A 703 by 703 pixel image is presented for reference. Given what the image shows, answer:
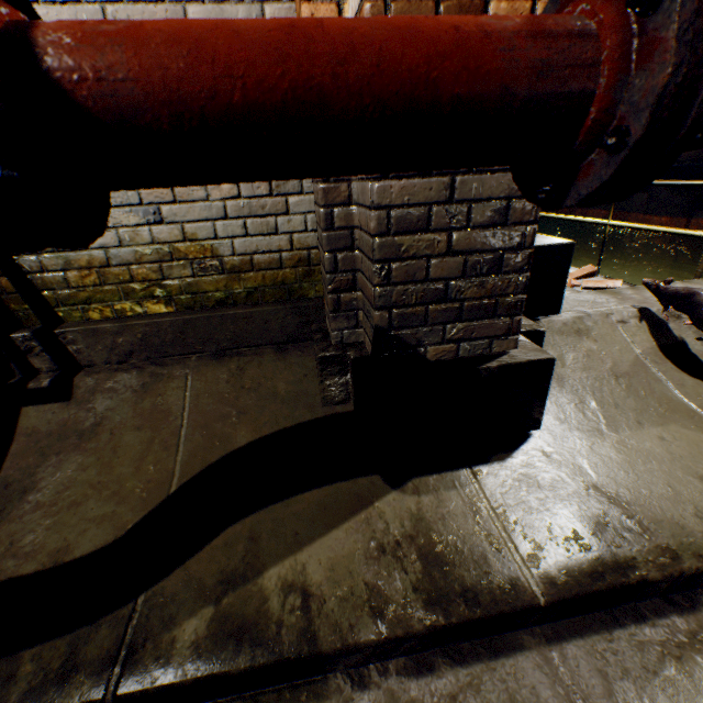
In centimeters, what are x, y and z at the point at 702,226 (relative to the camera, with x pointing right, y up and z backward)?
(1151, 409, -1153)

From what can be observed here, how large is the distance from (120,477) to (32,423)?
1.92 ft

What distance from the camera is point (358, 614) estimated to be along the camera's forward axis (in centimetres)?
107

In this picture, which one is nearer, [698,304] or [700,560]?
[700,560]

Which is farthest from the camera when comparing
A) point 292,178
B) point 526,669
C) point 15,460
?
point 15,460

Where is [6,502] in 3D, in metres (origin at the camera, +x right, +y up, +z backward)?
(-1.43, -0.62, -1.45)

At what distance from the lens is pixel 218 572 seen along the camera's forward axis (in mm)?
1202

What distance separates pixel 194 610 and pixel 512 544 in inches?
42.4

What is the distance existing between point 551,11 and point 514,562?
146 centimetres

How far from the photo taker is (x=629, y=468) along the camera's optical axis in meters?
1.50

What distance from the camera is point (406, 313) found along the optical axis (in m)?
1.43

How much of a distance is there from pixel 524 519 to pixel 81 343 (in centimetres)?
225

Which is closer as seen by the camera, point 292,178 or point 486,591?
point 292,178

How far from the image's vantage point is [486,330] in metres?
1.53

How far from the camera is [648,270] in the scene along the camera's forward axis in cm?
1329

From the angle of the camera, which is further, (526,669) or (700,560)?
(700,560)

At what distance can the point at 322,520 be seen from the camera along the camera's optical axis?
1.35 metres

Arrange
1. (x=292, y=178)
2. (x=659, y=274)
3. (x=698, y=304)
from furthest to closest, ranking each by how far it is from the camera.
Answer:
(x=659, y=274)
(x=698, y=304)
(x=292, y=178)

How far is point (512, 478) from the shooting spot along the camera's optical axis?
147cm

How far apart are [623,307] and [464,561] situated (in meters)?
2.00

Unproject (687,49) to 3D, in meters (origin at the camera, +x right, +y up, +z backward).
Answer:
(0.45, 0.41, -0.47)

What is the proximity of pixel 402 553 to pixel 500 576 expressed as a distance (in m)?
0.32

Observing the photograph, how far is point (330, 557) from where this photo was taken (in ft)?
4.03
